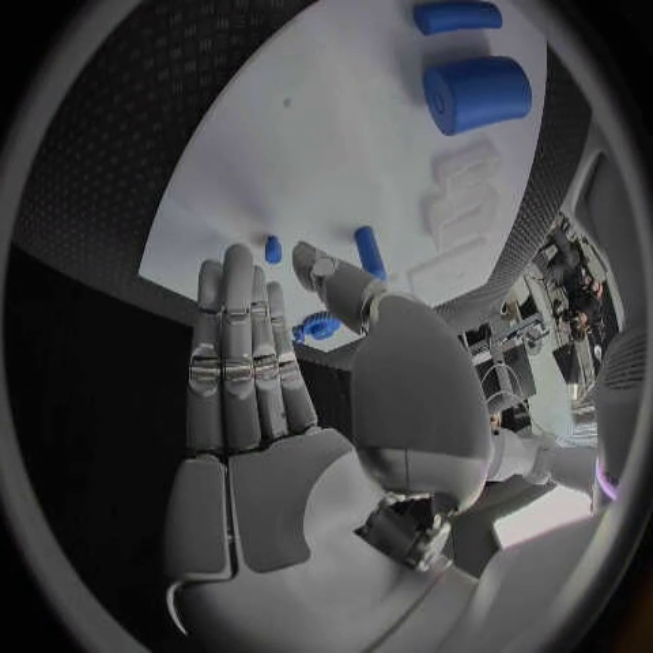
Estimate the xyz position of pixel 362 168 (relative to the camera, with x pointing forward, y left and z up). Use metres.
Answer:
(0.108, -0.029, 0.088)

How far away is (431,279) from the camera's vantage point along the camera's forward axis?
23.2 cm

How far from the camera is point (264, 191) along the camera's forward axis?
4.38 inches

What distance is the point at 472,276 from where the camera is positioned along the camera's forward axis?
24.5cm

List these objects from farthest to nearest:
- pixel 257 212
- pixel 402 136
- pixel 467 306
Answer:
pixel 467 306 > pixel 257 212 > pixel 402 136

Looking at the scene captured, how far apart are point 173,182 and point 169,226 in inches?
1.37

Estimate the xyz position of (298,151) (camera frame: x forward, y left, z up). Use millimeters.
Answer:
(94, 14, 87)

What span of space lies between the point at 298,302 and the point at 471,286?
1.048 feet

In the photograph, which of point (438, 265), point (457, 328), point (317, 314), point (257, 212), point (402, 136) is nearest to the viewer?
point (402, 136)

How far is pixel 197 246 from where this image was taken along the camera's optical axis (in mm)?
133

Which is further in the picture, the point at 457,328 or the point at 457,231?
the point at 457,328

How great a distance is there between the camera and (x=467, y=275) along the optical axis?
9.33 inches

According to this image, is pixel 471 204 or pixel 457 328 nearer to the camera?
pixel 471 204

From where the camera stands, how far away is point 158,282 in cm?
15.0

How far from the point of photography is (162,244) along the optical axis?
117mm

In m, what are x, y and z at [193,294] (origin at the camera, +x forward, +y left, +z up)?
(0.183, 0.150, 0.029)

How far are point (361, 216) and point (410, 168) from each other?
52 mm

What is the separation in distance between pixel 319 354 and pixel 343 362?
6.10 inches

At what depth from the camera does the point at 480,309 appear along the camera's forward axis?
0.41 metres

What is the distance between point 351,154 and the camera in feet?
0.33

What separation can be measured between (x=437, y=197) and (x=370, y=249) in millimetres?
79

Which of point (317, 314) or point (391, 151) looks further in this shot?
point (317, 314)

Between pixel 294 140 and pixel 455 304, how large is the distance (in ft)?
1.34
